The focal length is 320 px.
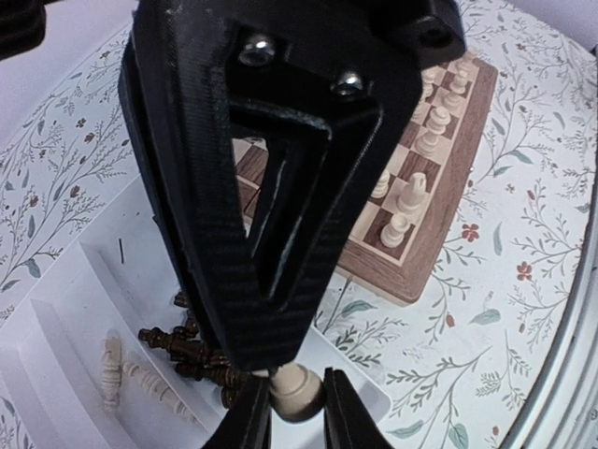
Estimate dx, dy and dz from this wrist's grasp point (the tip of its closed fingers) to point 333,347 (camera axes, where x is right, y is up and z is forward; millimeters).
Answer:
(26, -39, 121)

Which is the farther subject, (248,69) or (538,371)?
(538,371)

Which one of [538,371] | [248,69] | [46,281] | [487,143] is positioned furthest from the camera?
[487,143]

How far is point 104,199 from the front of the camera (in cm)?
28.7

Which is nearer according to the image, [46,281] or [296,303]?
[296,303]

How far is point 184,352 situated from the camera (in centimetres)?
20.7

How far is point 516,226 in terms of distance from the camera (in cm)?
24.3

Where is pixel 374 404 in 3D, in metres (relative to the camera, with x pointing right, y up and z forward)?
(0.051, -0.122, 0.182)

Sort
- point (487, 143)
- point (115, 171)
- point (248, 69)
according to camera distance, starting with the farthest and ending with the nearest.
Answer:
point (115, 171), point (487, 143), point (248, 69)

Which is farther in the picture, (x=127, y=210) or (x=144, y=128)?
(x=127, y=210)

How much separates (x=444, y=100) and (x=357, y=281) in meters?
0.192

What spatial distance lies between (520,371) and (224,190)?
0.897 feet

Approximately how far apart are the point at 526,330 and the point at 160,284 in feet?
1.021

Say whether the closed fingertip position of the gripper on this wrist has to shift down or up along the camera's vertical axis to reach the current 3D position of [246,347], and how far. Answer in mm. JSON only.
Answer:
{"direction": "up", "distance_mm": 24}

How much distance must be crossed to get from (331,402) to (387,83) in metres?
0.082

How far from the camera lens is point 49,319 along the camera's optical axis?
0.750 feet

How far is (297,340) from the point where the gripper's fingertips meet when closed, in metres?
0.031

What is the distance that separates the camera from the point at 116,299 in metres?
0.225

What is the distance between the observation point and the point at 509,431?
0.583 feet

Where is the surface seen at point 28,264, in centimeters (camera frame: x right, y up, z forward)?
(-30.0, -4.9, 26.7)

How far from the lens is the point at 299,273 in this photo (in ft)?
0.230

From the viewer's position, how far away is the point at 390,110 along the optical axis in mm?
69

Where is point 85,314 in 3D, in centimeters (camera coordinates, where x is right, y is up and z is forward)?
(-19.4, -8.7, 24.1)

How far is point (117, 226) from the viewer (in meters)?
0.264

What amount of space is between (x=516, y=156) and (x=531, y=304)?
0.490 feet

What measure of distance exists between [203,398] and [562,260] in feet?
1.101

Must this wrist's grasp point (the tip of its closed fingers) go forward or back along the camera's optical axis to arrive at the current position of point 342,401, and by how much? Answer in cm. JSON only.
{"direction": "back", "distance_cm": 2.2}
